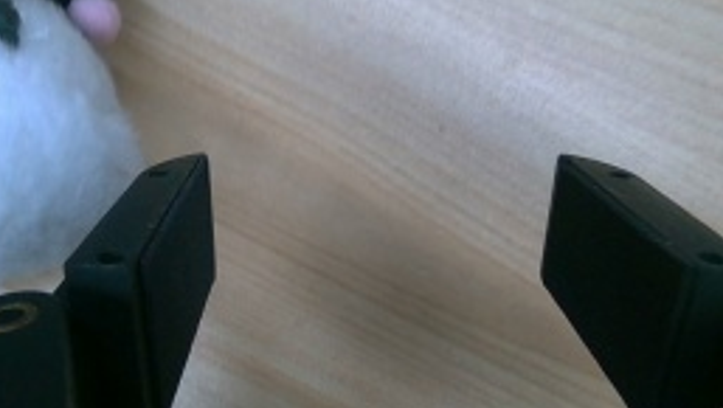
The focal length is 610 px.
Q1. Please tell me the depth of the point at x=344, y=263 as seen from the camera.
A1. 136 millimeters

Q2. Need the closer of the point at x=206, y=26 and the point at x=82, y=198 to the camera.
A2. The point at x=82, y=198

Q3. What's the distance to the point at x=170, y=263 from the camera position?
A3. 78 millimeters

Q4. So how far away from us is the point at x=676, y=384 in this picture?
A4. 77 millimeters

Q5. Camera distance of the point at x=552, y=133?
A5. 142 millimeters

Q6. Range to the point at x=293, y=68?
A6. 137 millimeters

Q7. Could you work out the distance between the point at x=552, y=133 and the point at x=344, y=263?
A7. 56 millimeters

